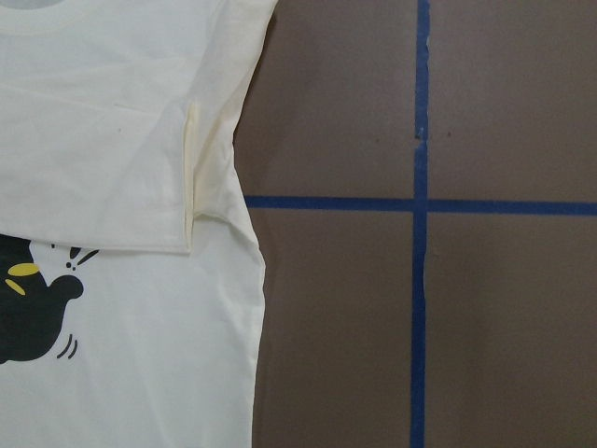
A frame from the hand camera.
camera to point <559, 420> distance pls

Approximately 291 mm.

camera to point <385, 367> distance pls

Approximately 312 mm.

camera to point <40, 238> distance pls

Approximately 361 mm.

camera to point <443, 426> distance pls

Approximately 300 mm.

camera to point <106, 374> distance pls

Approximately 337 mm.

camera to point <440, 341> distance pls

Approximately 309 mm.

